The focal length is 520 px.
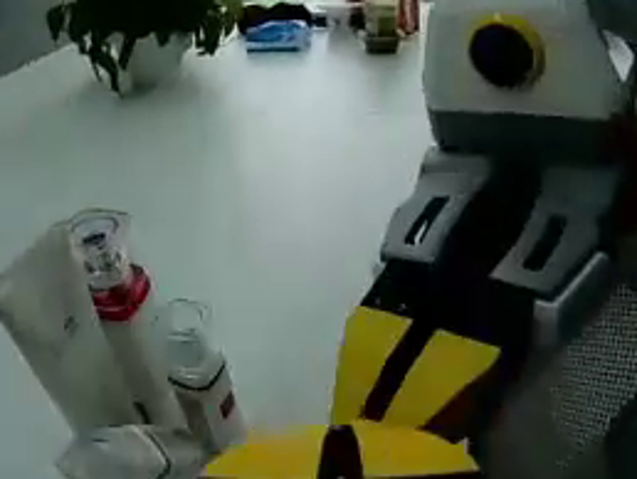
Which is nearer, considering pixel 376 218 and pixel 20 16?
pixel 376 218

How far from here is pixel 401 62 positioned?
1063 mm

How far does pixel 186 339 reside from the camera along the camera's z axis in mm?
259

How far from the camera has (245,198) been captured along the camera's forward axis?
605 millimetres

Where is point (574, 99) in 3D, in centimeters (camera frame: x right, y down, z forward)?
(8.3, -4.4, 15.0)

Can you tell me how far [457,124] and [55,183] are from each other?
0.629 metres

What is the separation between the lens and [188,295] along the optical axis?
46.5 cm

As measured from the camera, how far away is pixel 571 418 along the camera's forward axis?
11.10 inches

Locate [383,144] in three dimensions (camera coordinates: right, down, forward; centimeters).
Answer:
(9.2, -13.3, 71.9)

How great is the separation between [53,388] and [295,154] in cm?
51.9

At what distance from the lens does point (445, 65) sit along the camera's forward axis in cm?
17.2

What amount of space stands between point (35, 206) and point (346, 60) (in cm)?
72.6

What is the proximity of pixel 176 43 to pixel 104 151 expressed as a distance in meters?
0.350

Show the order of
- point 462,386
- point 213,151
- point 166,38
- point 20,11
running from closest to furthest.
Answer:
point 462,386
point 213,151
point 166,38
point 20,11

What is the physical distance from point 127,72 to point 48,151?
276 millimetres

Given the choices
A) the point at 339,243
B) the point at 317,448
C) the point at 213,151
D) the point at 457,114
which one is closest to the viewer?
the point at 317,448

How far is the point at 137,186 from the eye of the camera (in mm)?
642

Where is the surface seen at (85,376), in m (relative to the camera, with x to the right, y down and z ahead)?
(-0.118, 0.072, 0.242)

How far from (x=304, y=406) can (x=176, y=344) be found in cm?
13.6

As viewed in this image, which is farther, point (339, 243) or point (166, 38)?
point (166, 38)

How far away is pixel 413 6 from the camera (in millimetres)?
1273

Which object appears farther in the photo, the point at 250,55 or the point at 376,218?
the point at 250,55

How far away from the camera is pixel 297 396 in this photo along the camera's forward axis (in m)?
0.368
